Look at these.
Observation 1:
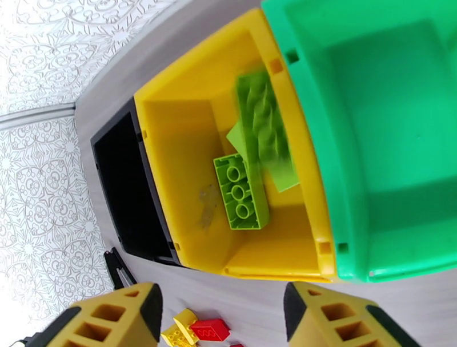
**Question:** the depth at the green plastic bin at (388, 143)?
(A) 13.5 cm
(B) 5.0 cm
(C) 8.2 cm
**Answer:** A

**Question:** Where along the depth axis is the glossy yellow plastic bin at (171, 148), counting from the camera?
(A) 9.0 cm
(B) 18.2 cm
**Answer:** B

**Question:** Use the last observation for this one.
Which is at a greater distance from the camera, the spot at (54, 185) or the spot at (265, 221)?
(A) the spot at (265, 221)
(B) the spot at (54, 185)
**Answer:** B

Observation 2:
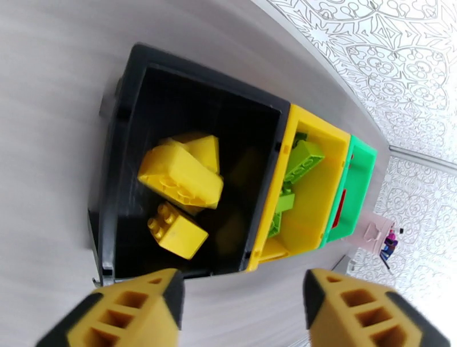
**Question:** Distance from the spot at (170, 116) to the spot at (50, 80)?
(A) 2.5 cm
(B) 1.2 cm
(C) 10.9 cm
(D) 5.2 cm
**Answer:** C

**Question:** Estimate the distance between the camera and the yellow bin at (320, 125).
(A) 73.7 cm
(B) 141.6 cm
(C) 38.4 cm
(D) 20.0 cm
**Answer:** D

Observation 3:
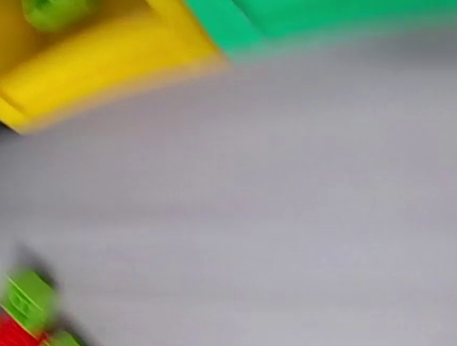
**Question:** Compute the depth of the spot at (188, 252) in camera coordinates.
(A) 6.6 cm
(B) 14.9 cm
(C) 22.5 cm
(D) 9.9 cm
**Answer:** C

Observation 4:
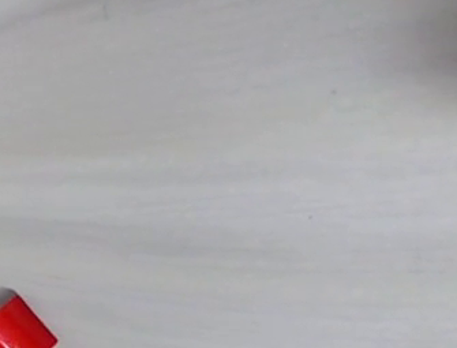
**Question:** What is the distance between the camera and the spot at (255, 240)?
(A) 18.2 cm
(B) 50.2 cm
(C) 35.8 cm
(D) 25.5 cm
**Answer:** A

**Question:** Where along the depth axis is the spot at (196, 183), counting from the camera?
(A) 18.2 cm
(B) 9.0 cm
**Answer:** A

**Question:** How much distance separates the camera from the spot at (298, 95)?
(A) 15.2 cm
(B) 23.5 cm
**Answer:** A

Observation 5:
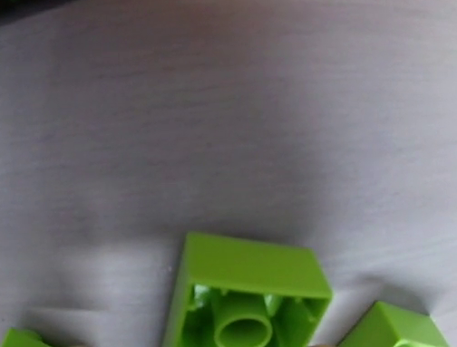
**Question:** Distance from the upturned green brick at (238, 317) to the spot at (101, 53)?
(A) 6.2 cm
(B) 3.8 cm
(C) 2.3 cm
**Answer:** A

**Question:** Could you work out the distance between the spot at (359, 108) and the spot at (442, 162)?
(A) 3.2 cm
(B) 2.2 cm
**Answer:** A

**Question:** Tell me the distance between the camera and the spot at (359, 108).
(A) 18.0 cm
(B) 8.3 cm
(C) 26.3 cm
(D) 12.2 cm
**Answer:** B

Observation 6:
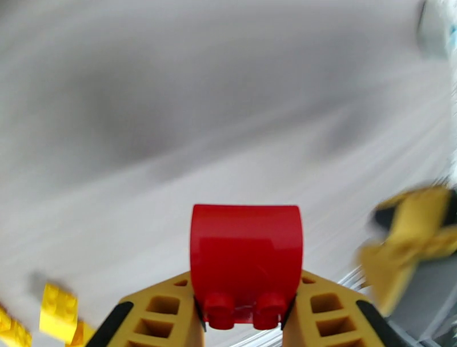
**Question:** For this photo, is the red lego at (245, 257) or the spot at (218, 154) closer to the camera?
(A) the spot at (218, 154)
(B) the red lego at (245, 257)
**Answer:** B

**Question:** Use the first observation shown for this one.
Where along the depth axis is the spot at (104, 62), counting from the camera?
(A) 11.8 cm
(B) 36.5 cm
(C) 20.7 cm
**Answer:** B

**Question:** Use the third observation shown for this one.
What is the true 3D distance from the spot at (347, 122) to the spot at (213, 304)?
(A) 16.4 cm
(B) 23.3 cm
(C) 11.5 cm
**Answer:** C

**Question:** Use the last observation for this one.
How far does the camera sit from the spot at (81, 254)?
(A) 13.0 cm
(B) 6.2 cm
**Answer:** A

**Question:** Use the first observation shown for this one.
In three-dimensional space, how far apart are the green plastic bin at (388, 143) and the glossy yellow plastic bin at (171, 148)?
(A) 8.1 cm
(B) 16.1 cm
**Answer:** B

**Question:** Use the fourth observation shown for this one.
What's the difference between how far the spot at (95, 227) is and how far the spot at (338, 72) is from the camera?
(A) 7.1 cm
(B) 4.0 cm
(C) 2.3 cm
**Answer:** A

